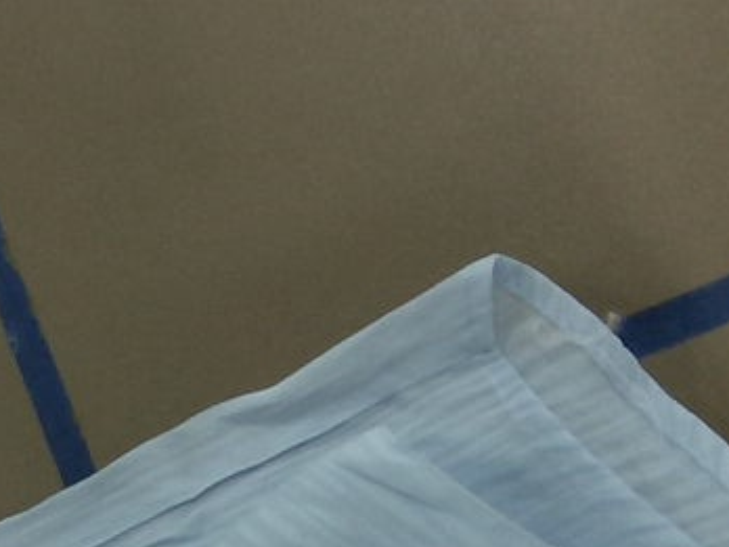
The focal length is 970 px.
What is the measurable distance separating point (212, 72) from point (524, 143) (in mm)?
81

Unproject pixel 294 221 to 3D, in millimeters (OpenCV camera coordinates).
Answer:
(-17, -13, 241)

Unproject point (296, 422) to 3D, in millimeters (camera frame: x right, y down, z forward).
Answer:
(-16, 36, 234)

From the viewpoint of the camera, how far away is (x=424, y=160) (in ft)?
0.785

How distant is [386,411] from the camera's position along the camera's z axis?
22.9cm

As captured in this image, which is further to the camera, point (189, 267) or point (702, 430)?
point (189, 267)

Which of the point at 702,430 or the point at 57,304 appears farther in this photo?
the point at 57,304

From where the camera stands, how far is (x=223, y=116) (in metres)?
0.248

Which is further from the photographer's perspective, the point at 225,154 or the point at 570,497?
the point at 225,154

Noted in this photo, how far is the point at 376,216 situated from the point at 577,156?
1.90 inches

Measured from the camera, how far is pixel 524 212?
234 millimetres

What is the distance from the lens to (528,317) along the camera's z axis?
0.742 ft

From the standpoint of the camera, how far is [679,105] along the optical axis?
0.765 feet

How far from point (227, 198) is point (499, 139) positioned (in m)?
0.068

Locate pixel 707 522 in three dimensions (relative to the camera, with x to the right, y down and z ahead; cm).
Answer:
(7.4, 5.4, 21.5)

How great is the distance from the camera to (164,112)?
0.251m

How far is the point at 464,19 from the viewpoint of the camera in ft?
0.800

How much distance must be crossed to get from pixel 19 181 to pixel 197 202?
0.166 feet

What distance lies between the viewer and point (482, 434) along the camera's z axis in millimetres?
223

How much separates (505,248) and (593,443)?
4.9 centimetres

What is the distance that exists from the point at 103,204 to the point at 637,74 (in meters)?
0.134
